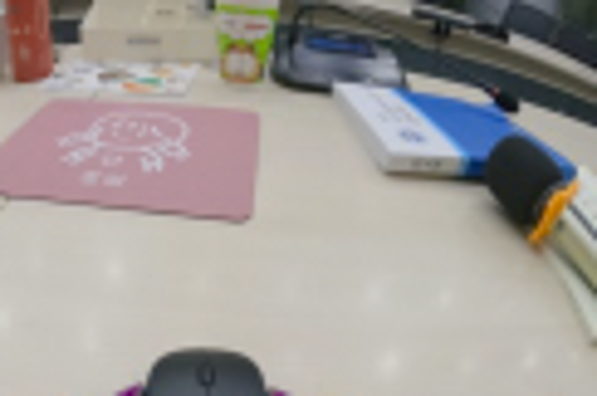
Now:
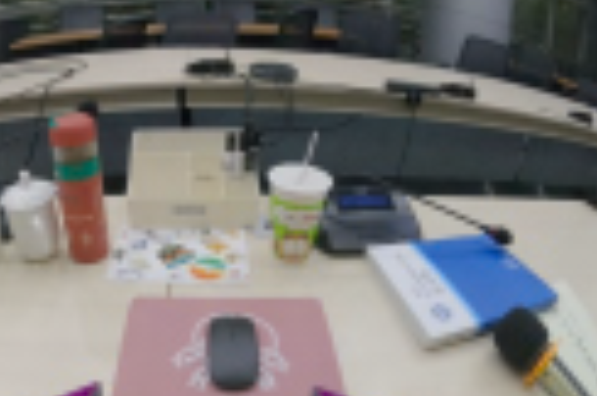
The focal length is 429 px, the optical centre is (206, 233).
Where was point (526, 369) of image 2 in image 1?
[531, 222]
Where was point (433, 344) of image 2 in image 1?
[396, 168]
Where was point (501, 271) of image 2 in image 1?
[503, 130]
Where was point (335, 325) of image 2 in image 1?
[269, 134]
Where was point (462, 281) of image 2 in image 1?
[448, 123]
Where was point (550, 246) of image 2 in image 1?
[571, 148]
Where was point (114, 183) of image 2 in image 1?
hidden
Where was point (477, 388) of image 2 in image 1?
[457, 228]
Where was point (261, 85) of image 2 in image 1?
out of view
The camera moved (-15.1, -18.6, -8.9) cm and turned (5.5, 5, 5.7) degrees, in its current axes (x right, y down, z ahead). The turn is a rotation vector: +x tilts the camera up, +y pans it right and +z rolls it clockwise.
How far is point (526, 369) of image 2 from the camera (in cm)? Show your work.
Same point in image 1: (531, 222)
Lens distortion: too large to triangulate
Depth by eye ~ 41.0 cm
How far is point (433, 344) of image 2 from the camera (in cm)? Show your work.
Same point in image 1: (396, 168)
Lens distortion: too large to triangulate
Depth by eye ~ 48.2 cm
